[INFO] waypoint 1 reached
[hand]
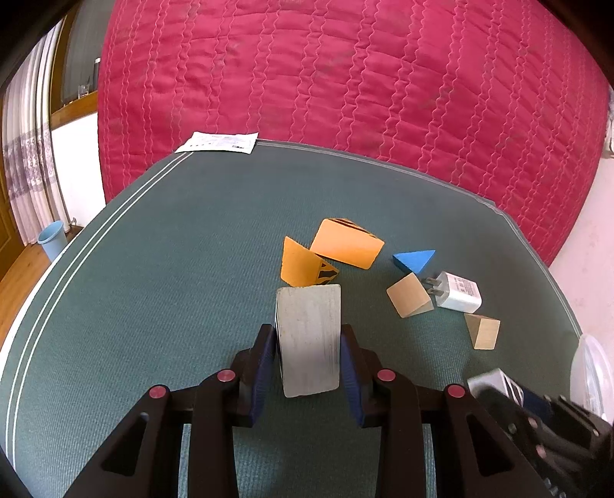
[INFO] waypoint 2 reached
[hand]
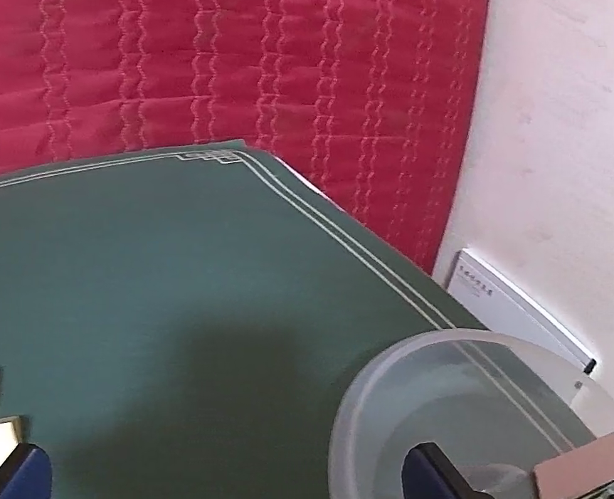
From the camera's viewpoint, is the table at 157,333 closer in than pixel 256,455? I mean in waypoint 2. no
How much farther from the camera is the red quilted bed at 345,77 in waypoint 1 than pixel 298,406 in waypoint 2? 12.3 centimeters
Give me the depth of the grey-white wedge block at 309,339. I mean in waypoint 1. about 11.0 centimeters
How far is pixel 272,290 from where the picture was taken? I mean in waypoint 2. about 33.9 centimeters
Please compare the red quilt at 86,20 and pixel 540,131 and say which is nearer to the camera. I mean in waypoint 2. the red quilt at 86,20
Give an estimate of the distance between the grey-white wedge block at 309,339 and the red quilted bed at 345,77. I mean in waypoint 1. about 51.0 centimeters
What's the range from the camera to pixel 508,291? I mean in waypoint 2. about 87.4 centimeters
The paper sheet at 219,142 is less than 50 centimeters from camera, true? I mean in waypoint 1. yes
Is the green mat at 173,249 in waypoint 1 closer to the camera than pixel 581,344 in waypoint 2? yes
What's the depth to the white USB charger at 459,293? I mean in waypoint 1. about 17.5 centimeters
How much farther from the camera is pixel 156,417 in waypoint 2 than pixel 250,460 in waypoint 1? 12.8 centimeters
